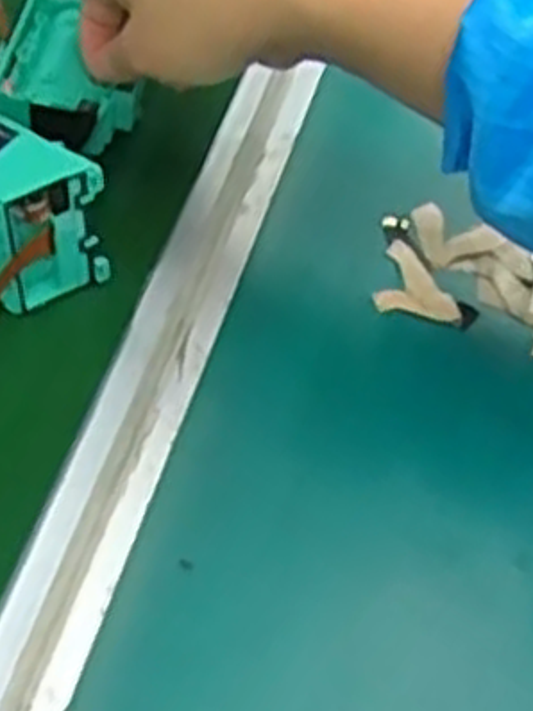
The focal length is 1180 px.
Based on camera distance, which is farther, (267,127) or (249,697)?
(267,127)

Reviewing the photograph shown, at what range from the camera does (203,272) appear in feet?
1.737

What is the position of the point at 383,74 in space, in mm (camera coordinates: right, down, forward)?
(44, -107, 452)

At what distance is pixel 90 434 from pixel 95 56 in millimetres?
179

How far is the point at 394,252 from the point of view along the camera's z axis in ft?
1.774

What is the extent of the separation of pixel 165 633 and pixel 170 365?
0.393 ft

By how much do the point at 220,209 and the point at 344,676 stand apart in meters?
0.227

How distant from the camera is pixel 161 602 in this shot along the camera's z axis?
438 mm

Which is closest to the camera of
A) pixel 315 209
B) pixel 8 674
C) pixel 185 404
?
pixel 8 674

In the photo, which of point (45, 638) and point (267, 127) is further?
point (267, 127)

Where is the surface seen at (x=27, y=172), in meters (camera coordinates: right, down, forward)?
(-0.093, -0.072, 0.459)

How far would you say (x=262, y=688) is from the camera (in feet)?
1.383

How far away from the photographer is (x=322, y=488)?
18.62 inches

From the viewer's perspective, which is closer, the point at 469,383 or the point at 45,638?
the point at 45,638

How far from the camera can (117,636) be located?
0.428 metres

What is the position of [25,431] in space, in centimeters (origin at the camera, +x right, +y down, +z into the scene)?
(-10.1, 3.2, 49.0)

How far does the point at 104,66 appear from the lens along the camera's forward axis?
21.02 inches

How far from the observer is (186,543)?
0.453m

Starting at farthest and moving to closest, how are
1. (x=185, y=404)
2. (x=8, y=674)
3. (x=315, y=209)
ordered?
(x=315, y=209) → (x=185, y=404) → (x=8, y=674)

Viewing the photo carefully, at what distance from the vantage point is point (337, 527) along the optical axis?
462 millimetres

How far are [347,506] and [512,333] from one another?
0.375 ft

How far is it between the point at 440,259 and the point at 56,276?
0.566 ft

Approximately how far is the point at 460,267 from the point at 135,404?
0.162m
